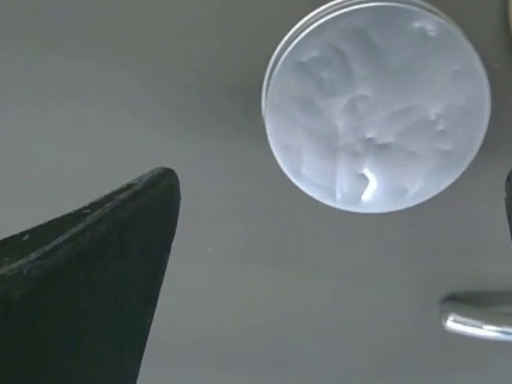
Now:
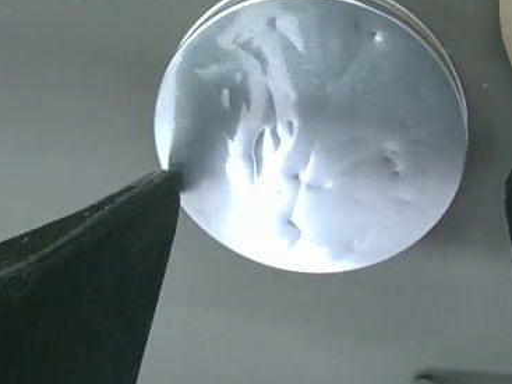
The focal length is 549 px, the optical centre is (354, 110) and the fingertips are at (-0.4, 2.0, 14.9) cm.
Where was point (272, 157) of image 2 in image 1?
[350, 124]
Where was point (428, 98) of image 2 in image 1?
[462, 74]
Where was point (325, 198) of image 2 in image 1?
[388, 154]
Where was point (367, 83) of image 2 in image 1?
[418, 65]
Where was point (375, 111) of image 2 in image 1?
[425, 85]
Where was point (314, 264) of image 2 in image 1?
[380, 206]
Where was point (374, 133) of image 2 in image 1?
[424, 101]
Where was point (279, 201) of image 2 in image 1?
[354, 158]
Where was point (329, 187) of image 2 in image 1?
[391, 145]
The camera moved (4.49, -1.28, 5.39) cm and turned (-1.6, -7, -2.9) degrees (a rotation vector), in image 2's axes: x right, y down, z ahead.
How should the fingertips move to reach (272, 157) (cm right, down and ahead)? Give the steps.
Match in image 1: (350, 124)
Lens distortion: small
Without the rotation = (350, 124) rotated by (1.6, 7, 2.9) degrees = (417, 110)
Disparity in x = 417 - 272 = 145 px
Pixels from centre = 417 - 354 = 63 px
Depth = (focal length · move right - pixels from centre · move ahead) / disparity = (549 · 4.49 - 63 · 5.39) / 145 = (2465.01 - 339.57) / 145 = 2125.44 / 145 = 14.7 cm
Right of the camera = (x - centre x) · depth / focal length = (272 - 354) · 14.7 / 549 = -2.2 cm
Down from the camera = (y - centre y) · depth / focal length = (157 - 110) · 14.7 / 549 = 1.3 cm
From the fingertips = (right, down, depth) - fingertips = (-2.2, 1.3, 14.7) - (-0.4, 2.0, 14.9) = (-1.8, -0.7, -0.2) cm
Between the fingers? yes
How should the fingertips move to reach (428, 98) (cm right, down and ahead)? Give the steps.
Match in image 1: (462, 74)
Lens distortion: small
Without the rotation = (462, 74) rotated by (1.6, 7, 2.9) degrees = (536, 65)
Disparity in x = 536 - 428 = 108 px
Pixels from centre = 536 - 354 = 182 px
Depth = (focal length · move right - pixels from centre · move ahead) / disparity = (549 · 4.49 - 182 · 5.39) / 108 = (2465.01 - 980.98) / 108 = 1484.03 / 108 = 13.7 cm
Right of the camera = (x - centre x) · depth / focal length = (428 - 354) · 13.7 / 549 = 1.8 cm
Down from the camera = (y - centre y) · depth / focal length = (98 - 110) · 13.7 / 549 = -0.3 cm
From the fingertips = (right, down, depth) - fingertips = (1.8, -0.3, 13.7) - (-0.4, 2.0, 14.9) = (2.2, -2.3, -1.2) cm
Between the fingers? no
